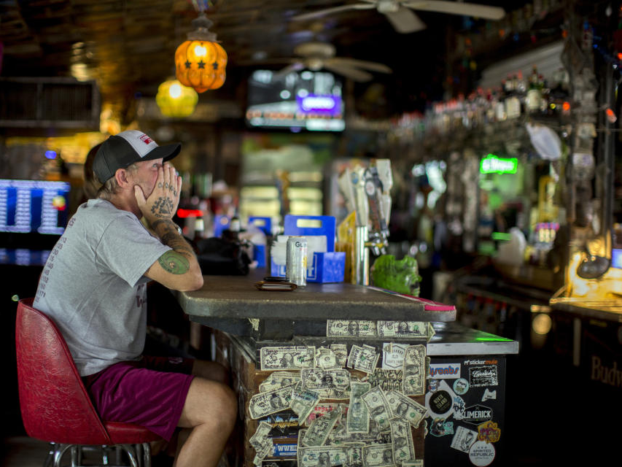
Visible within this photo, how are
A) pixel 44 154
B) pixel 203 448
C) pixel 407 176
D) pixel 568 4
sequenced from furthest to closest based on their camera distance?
pixel 407 176 → pixel 44 154 → pixel 568 4 → pixel 203 448

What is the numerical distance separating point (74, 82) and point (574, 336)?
507 centimetres

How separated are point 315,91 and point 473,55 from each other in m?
3.59

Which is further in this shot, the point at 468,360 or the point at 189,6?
the point at 189,6

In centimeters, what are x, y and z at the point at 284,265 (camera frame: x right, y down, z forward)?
(-12, 15, 290)

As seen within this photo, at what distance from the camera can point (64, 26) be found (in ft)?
18.4

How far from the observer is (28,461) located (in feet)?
11.2

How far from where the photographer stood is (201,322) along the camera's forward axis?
2.14 meters

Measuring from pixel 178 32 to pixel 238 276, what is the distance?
4.14 m

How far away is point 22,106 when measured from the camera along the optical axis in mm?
6099

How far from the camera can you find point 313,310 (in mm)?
2106

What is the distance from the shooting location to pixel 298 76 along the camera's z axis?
393 inches

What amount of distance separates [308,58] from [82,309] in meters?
6.09

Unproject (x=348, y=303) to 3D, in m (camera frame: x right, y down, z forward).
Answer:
(0.13, 0.24, 2.12)

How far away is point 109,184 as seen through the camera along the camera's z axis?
93.9 inches

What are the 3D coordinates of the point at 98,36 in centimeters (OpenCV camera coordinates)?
(-209, -195, 616)

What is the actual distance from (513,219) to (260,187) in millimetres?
4658

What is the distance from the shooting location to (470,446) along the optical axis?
259 centimetres

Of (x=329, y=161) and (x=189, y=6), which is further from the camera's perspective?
(x=329, y=161)

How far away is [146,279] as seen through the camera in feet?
7.04

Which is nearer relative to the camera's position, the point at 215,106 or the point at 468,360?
the point at 468,360

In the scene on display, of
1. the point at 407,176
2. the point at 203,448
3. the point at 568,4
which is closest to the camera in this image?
the point at 203,448

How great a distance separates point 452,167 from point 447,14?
1.86 meters
